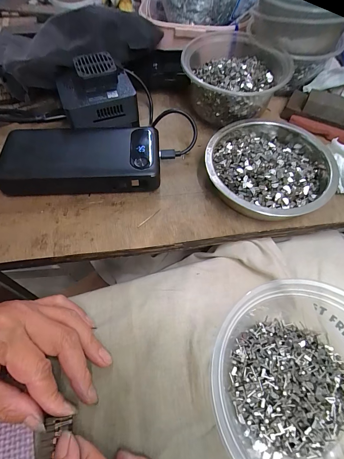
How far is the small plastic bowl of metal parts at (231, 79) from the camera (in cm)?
30.2
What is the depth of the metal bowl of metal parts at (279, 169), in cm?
26.0
